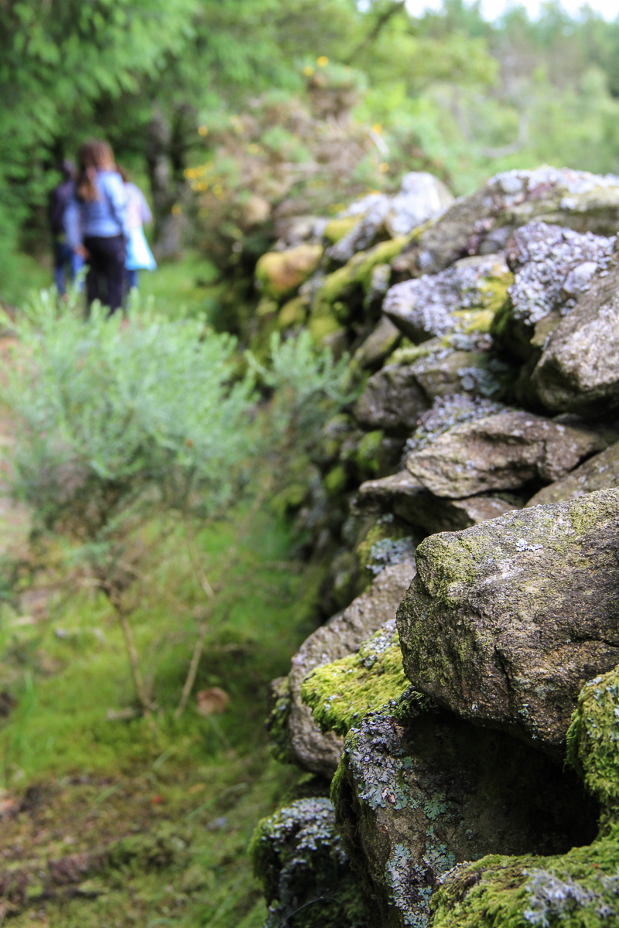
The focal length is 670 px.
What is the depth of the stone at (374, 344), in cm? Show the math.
Opposite edges: (393, 323), (361, 366)
True size ≈ 33.3 cm
Apparent size = sqrt((393 - 361)^2 + (366 - 323)^2) = 54 px
Depth = focal length * true size / apparent size = 670 * 33.3 / 54 = 413.2 cm
